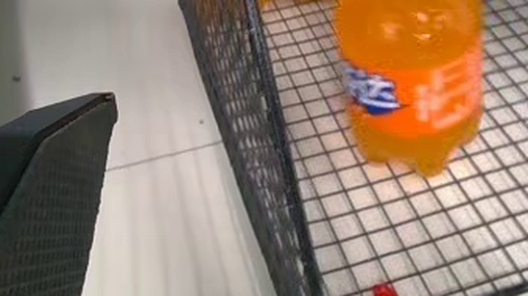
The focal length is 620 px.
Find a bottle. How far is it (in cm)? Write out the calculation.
Location: (408, 45)
Edges: (335, 17), (482, 17)
Size in pixels = 482 - 335 = 147 px
Physical size ~ 5.8 cm
Distance = focal length * physical size / size in pixels = 620 * 5.8 / 147 = 24.5 cm
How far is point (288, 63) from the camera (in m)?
0.36
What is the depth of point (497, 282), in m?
0.24
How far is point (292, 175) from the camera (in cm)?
16.6
